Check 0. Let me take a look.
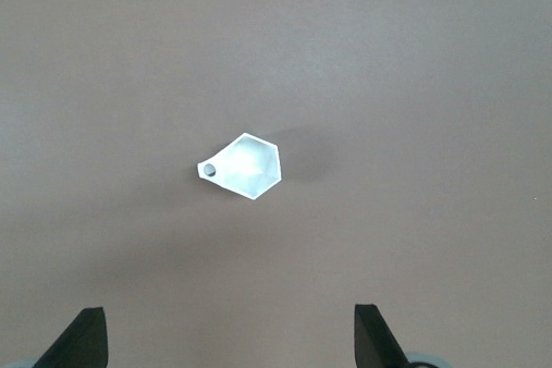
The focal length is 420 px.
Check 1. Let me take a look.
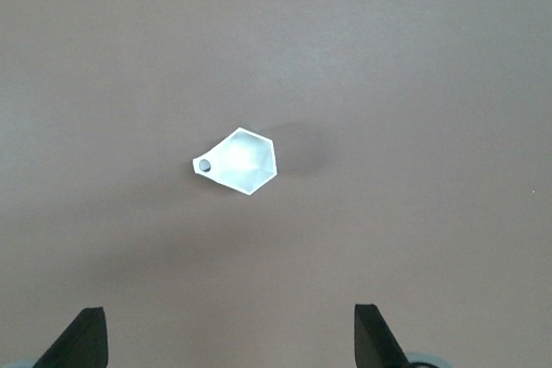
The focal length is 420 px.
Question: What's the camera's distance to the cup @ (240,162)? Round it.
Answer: 24 inches

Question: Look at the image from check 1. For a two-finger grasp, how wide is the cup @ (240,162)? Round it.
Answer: 4 inches

